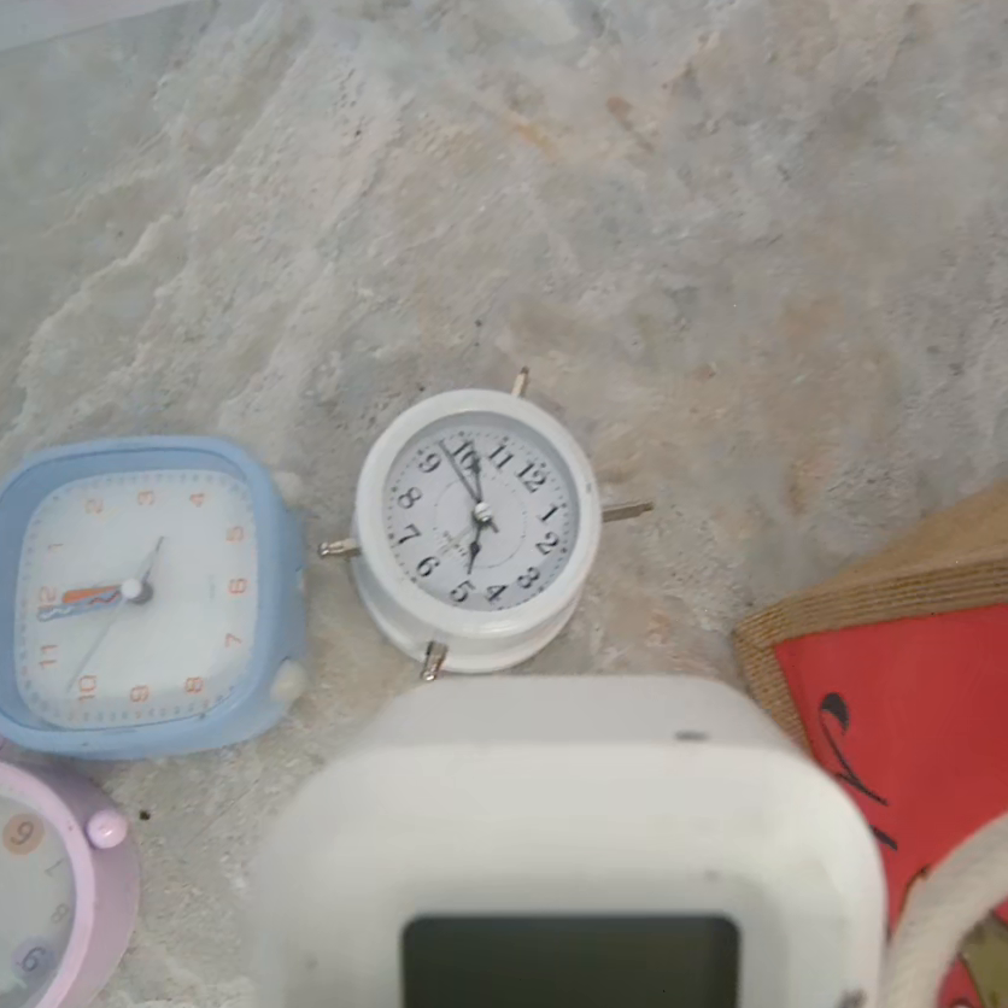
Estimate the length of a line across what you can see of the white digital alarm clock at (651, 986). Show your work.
Real span ≈ 5.0 cm
Edges: (257, 986), (875, 986)
Span in the image = 875 - 257 = 618 px
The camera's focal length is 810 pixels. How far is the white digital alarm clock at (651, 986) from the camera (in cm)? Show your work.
Distance from the camera = focal length * real span / span in the image = 810 * 5.0 / 618 = 6.6 cm
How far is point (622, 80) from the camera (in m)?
0.366
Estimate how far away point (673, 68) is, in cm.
37.3
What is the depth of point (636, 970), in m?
0.066
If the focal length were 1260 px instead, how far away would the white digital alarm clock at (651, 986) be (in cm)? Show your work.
Distance from the camera = focal length * real span / span in the image = 1260 * 5.0 / 618 = 10.2 cm
